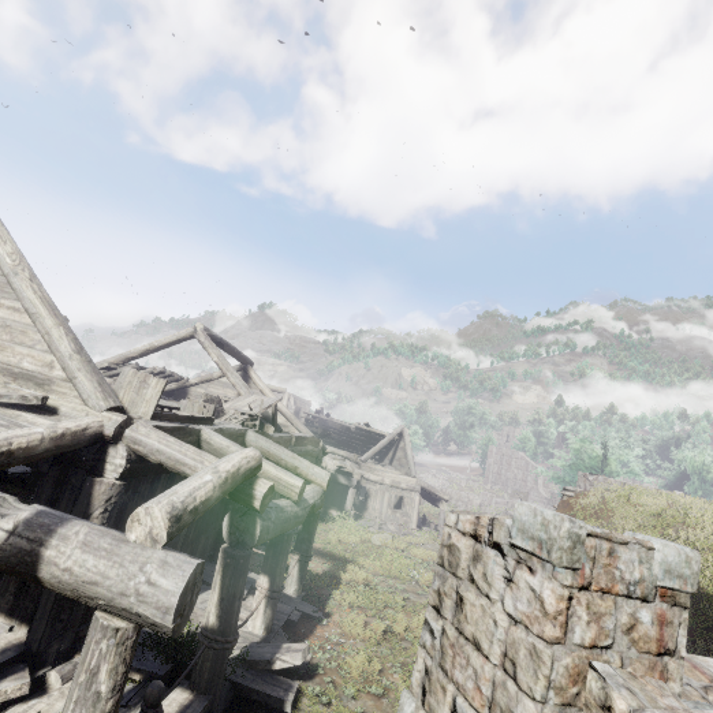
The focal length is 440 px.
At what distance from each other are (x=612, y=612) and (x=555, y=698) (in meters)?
0.66

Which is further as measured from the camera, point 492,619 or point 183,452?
point 183,452

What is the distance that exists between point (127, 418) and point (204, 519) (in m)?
3.86

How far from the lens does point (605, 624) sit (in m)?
2.94

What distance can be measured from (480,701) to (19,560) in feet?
13.0

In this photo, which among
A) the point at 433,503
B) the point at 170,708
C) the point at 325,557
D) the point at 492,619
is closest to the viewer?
the point at 492,619

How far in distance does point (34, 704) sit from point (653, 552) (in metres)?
6.73

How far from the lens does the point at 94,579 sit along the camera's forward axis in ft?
12.8

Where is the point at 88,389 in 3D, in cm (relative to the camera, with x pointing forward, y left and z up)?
(680, 417, -52)

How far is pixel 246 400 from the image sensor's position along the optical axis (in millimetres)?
14587

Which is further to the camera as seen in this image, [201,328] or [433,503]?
[433,503]

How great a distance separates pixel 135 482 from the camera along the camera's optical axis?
23.2 feet

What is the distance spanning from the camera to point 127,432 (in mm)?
6677

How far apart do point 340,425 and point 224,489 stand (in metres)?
28.7

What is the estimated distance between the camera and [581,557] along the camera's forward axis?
287 centimetres

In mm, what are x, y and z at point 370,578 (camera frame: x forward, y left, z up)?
(12453, -391, -6161)

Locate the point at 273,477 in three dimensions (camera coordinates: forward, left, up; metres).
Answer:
(8.46, 1.58, -2.31)

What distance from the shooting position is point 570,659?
2.81 meters

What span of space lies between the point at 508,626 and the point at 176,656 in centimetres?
524

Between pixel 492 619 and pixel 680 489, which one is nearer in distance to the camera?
pixel 492 619

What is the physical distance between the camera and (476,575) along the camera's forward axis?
11.4 ft

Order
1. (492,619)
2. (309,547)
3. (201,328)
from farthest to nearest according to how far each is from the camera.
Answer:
(201,328)
(309,547)
(492,619)

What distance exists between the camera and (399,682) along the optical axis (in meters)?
6.94
